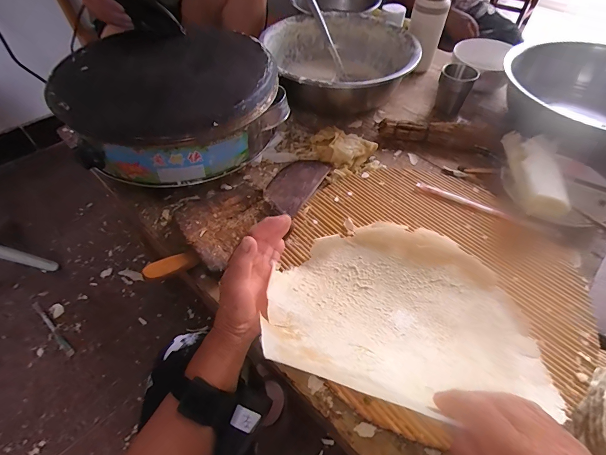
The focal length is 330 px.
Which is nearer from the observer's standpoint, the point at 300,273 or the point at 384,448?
the point at 384,448

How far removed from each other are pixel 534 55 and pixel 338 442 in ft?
3.12

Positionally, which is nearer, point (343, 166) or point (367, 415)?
point (367, 415)

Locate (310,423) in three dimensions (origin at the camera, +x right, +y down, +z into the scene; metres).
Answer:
(0.018, 0.455, 0.765)

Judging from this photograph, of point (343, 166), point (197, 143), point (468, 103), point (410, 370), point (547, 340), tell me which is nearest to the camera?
point (410, 370)

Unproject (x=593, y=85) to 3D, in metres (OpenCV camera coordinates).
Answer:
(0.618, -0.303, 0.700)

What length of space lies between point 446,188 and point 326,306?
1.076ft

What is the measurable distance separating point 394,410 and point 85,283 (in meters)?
1.04

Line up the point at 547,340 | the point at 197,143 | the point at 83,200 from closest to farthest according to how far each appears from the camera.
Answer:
the point at 547,340
the point at 197,143
the point at 83,200

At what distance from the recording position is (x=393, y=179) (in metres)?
0.60

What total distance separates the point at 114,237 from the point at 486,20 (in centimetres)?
166.1

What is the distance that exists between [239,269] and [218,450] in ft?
0.62

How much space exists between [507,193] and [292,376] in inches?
19.04

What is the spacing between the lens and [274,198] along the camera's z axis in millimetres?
568

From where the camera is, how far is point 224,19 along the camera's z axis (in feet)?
3.04

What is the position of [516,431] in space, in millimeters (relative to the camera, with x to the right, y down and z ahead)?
(134, 129, 208)

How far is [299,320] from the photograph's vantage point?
386 mm

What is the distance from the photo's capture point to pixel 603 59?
0.68 m

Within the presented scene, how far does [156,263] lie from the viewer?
47.0cm

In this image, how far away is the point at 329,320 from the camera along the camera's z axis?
0.40 metres

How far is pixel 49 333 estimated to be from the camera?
0.93 meters

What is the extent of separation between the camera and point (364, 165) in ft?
2.11

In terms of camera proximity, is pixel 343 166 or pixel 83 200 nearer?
pixel 343 166
